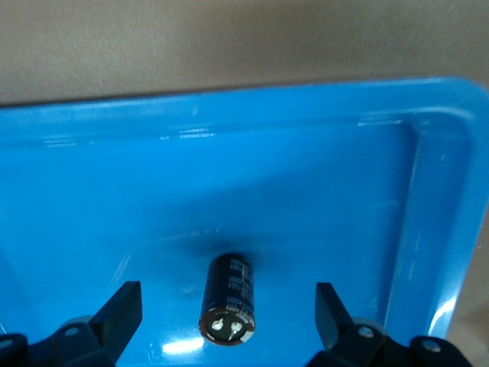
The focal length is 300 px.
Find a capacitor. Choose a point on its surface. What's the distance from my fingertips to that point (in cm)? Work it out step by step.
Where the fingertips would meet: at (228, 298), depth ≈ 16.4 cm
Capacitor: at (228, 298), depth ≈ 15.2 cm
Ahead = object depth - fingertip depth = 15.2 - 16.4 = -1.2 cm
Right of the fingertips ≈ 0.1 cm
Down from the fingertips ≈ -0.5 cm
Total distance = √(ahead² + right² + down²) = √((-1.2)² + 0.1² + (-0.5)²) = 1.3 cm
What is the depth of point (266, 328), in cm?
21.8
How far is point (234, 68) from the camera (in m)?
0.144
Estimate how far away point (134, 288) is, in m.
0.143
